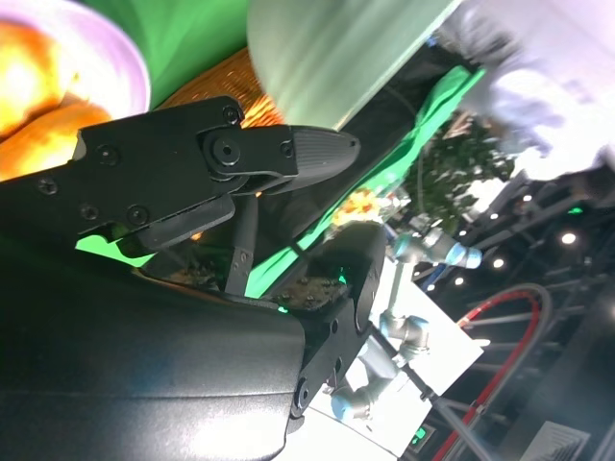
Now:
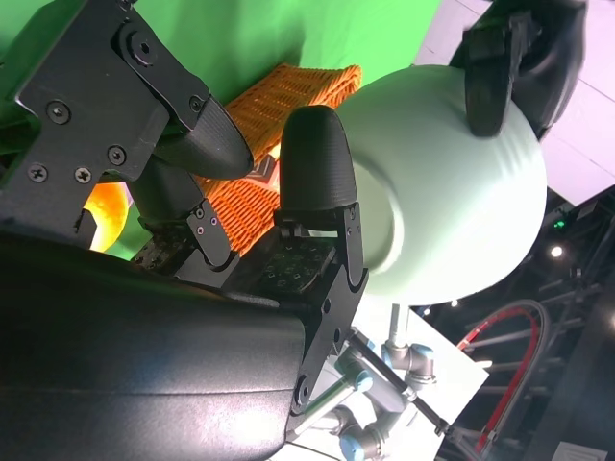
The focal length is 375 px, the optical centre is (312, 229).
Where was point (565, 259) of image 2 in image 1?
[577, 247]
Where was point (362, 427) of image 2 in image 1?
[354, 390]
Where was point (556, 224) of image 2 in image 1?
[572, 210]
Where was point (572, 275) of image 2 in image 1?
[580, 263]
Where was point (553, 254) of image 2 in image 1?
[565, 240]
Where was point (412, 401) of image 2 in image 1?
[402, 368]
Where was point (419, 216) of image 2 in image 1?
moved
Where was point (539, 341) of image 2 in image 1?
[539, 325]
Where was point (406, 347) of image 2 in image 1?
[404, 318]
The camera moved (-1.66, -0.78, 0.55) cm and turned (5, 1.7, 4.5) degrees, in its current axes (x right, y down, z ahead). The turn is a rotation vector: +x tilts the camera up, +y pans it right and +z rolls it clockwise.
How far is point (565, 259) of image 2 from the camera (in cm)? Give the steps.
In image 1: (577, 247)
Lens distortion: small
Corrected for the turn = (577, 247) rotated by (-5, -1.7, -4.5) degrees = (564, 259)
Parallax in x = 564 − 565 = -1 px, too small to triangulate
Depth ≈ 491.7 cm
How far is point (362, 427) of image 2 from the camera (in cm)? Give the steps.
In image 1: (354, 390)
Lens distortion: small
Corrected for the turn = (354, 390) rotated by (-5, -1.7, -4.5) degrees = (359, 426)
Parallax in x = 359 − 362 = -3 px, too small to triangulate
Depth ≈ 158.6 cm
